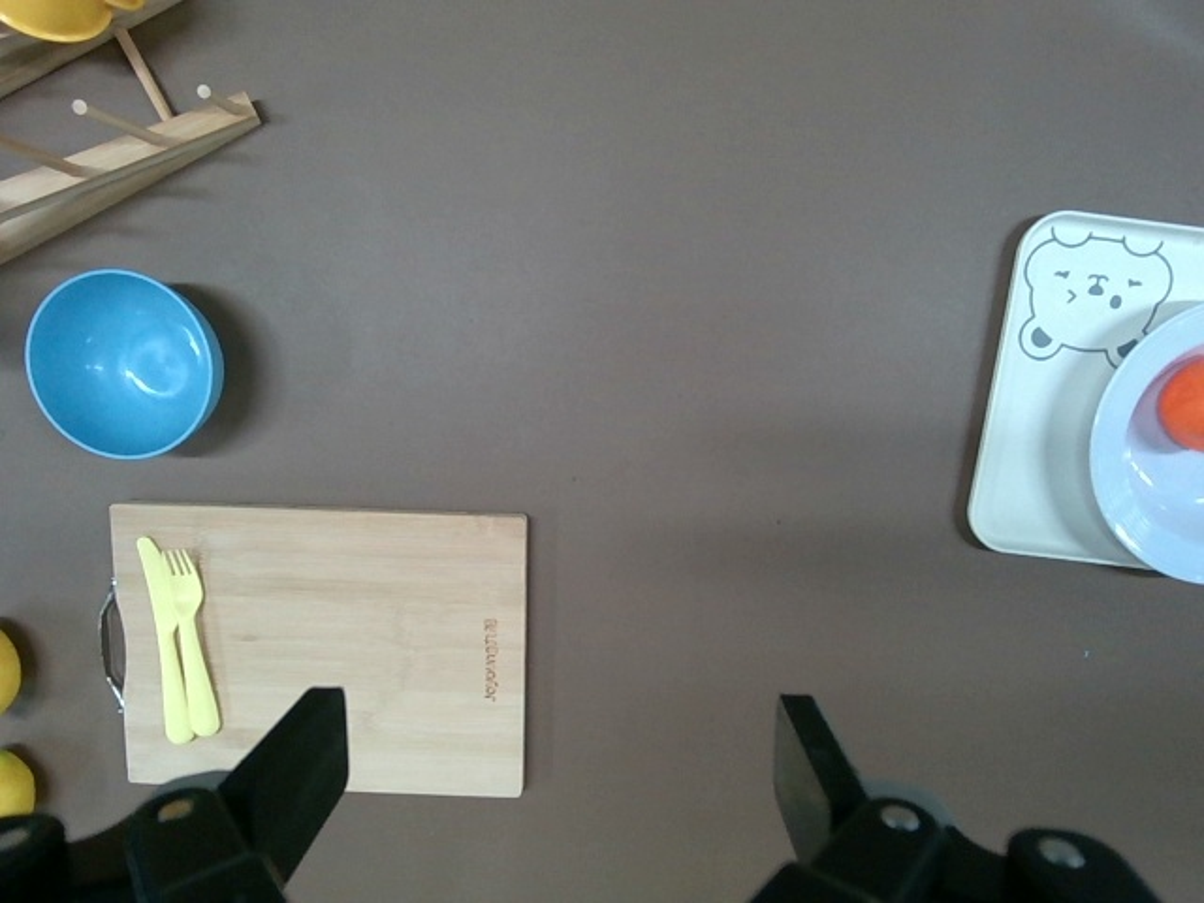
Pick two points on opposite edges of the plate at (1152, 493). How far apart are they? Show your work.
True span ≈ 18.0 cm
Opposite edges: (1146, 337), (1146, 563)
Span in the image = 563 − 337 = 226 px
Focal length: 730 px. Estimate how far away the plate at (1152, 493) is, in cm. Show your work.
Depth = focal length × true span ÷ span in the image = 730 × 18.0 ÷ 226 = 58.1 cm
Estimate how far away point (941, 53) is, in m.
0.54
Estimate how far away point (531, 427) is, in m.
0.58
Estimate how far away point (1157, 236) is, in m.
0.56
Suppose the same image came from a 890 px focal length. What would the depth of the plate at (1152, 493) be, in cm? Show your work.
Depth = focal length × true span ÷ span in the image = 890 × 18.0 ÷ 226 = 70.9 cm
